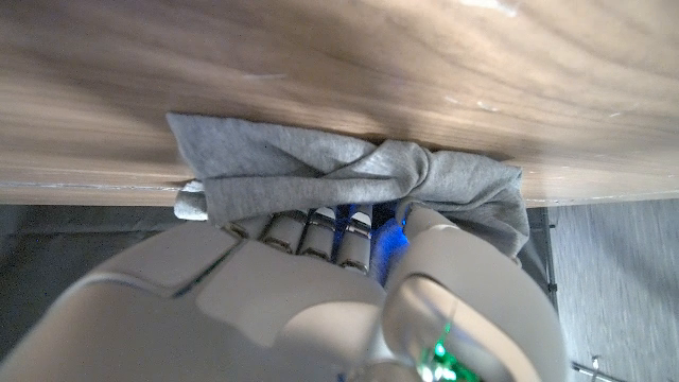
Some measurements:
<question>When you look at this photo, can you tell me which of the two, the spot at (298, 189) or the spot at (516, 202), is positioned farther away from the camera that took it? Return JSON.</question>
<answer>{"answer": "spot at (516, 202)"}</answer>
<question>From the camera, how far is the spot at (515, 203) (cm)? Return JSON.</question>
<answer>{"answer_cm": 12.7}</answer>
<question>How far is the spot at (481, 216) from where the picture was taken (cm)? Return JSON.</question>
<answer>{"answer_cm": 12.8}</answer>
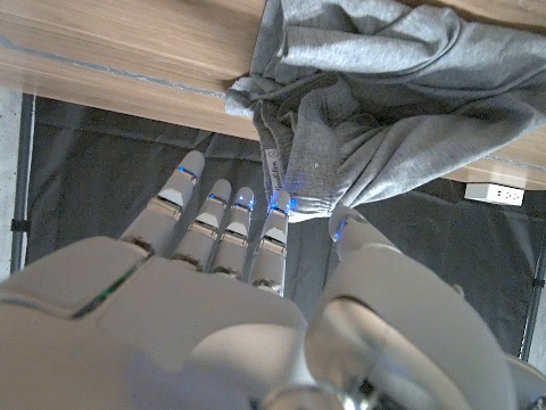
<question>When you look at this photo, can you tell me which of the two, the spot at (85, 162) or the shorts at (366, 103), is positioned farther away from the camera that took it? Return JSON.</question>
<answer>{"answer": "spot at (85, 162)"}</answer>
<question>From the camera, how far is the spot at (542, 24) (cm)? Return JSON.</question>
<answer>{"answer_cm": 18.2}</answer>
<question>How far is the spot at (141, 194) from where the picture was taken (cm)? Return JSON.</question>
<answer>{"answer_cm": 57.9}</answer>
